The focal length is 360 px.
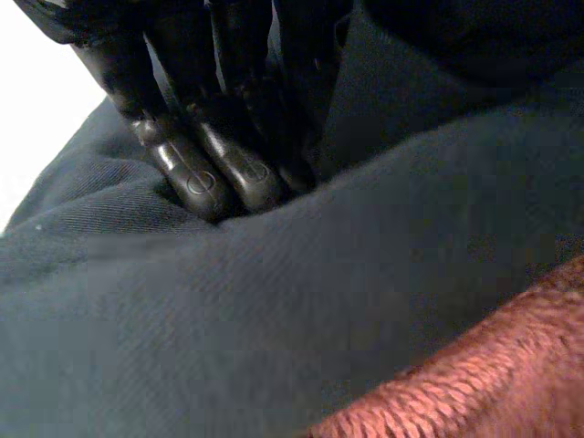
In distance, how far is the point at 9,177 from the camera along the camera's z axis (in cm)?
41.7

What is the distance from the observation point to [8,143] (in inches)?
16.06

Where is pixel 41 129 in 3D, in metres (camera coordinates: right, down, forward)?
(-0.294, -0.109, 0.416)

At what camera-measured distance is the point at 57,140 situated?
0.425 metres

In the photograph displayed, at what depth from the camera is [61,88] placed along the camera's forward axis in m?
0.411

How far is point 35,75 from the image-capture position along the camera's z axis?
40.0 centimetres

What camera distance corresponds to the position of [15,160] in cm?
41.5

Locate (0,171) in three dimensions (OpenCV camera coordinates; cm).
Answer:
(-34.0, -5.9, 41.3)

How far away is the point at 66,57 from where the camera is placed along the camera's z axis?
1.330 feet

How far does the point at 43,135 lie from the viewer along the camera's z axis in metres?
0.418

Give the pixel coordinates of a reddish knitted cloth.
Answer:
(474, 382)
